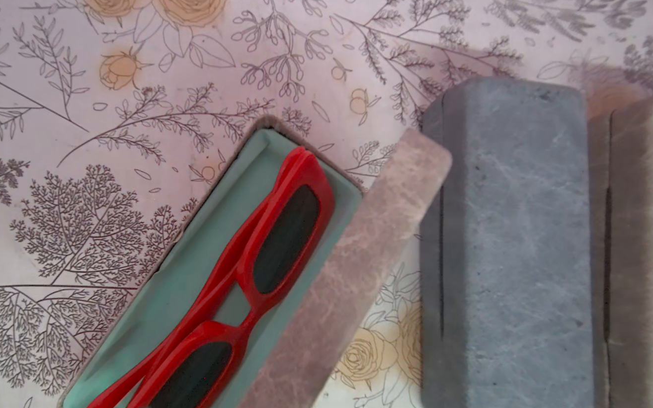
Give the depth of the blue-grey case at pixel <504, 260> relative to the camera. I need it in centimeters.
16.9 centimeters.
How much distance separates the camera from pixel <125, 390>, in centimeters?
It's roughly 12.4 centimeters from the lens.
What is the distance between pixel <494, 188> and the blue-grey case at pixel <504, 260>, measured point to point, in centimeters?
approx 3.1 centimeters
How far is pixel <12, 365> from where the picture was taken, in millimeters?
129 millimeters.
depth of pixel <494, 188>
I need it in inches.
Around 6.8 inches.
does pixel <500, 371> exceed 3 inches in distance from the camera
yes
